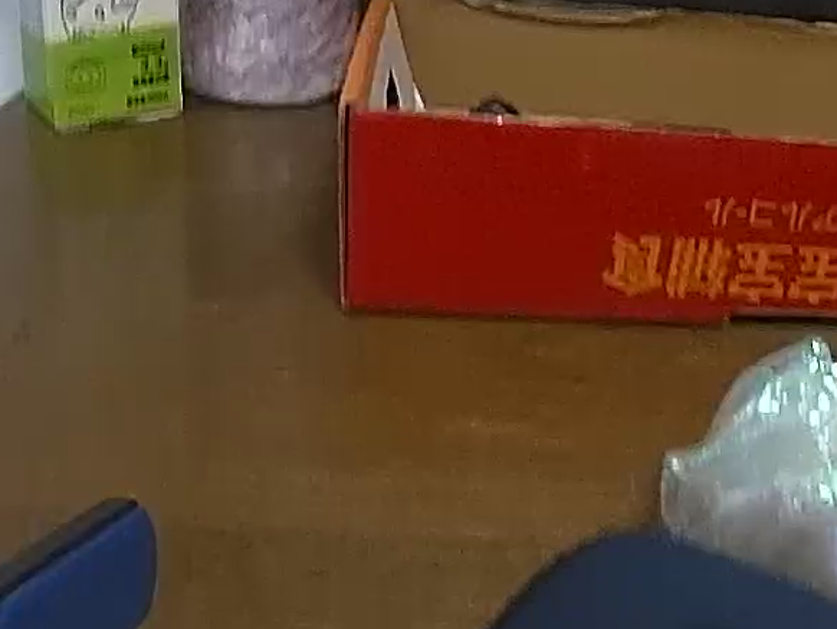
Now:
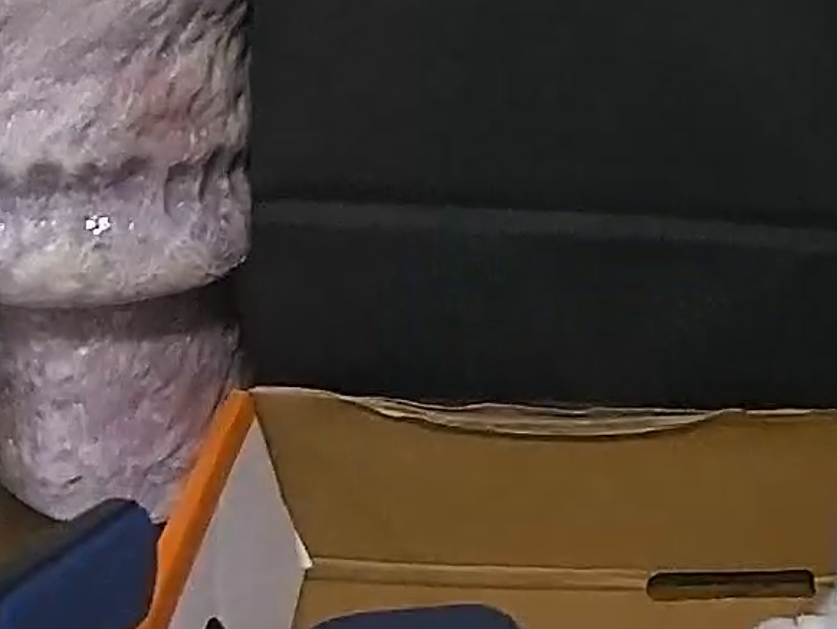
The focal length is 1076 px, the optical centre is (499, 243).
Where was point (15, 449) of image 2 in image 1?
[209, 53]
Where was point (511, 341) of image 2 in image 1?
out of view
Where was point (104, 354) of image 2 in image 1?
out of view
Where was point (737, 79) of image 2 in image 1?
out of view
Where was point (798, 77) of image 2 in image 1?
out of view
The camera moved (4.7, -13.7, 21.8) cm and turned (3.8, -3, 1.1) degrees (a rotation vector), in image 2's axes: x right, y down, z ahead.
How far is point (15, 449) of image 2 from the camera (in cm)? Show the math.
In image 1: (209, 53)
Lens distortion: too large to triangulate
Estimated depth ~ 35.9 cm
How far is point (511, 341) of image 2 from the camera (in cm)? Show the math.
In image 1: out of view, so can't triangulate
Estimated depth ~ 33.2 cm
